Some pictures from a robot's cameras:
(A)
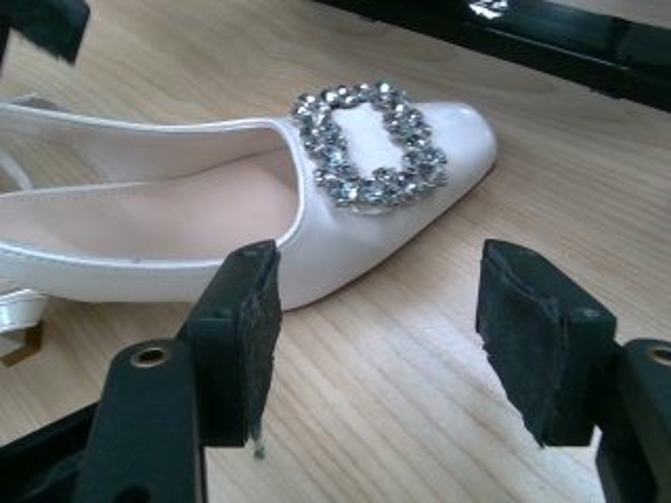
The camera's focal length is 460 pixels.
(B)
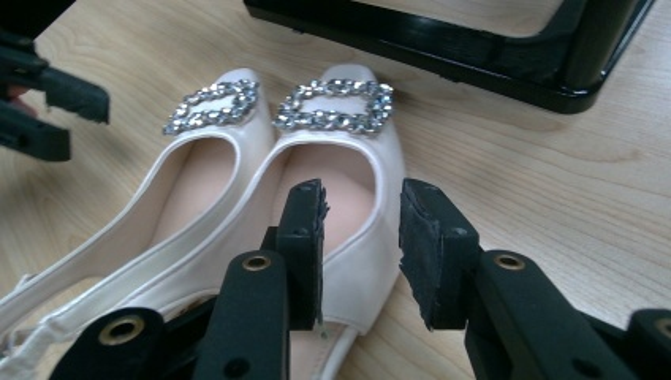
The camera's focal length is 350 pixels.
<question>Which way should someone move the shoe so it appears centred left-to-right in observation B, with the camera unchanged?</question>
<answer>right</answer>
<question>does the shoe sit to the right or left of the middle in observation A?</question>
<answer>left</answer>
